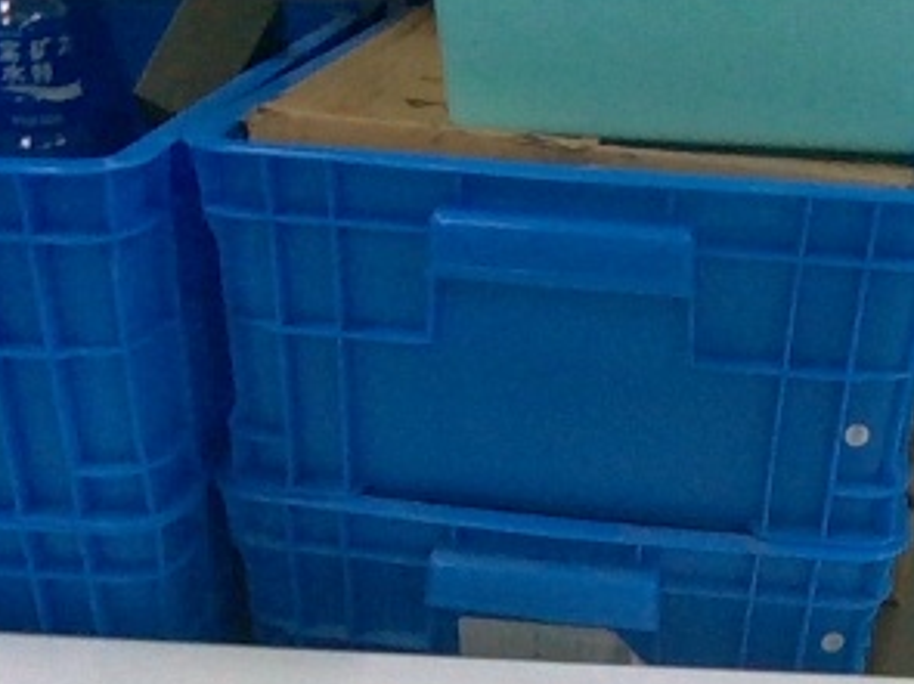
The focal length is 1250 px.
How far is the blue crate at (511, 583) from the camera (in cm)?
58.0
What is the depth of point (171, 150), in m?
0.494
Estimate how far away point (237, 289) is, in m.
0.520
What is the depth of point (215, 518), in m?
0.580
